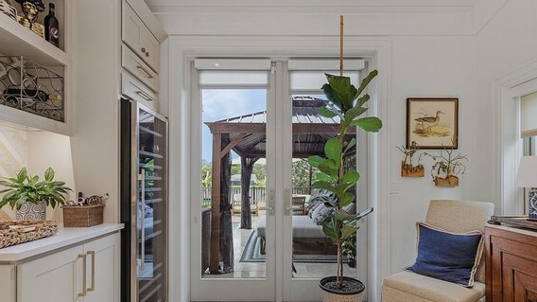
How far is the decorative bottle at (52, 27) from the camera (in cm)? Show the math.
Endpoints: (50, 2), (52, 44)
Real size ≈ 27.8 cm
Size in pixels = √((52 − 50)² + (44 − 2)²) = 42 px
Focal length ≈ 300 px
Distance = focal length × real size ÷ size in pixels = 300 × 27.8 ÷ 42 = 198.6 cm
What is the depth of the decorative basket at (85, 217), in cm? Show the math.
Endpoints: (62, 216), (103, 215)
Real size ≈ 26.1 cm
Size in pixels = √((103 − 62)² + (216 − 215)²) = 41 px
Distance = focal length × real size ÷ size in pixels = 300 × 26.1 ÷ 41 = 191.0 cm
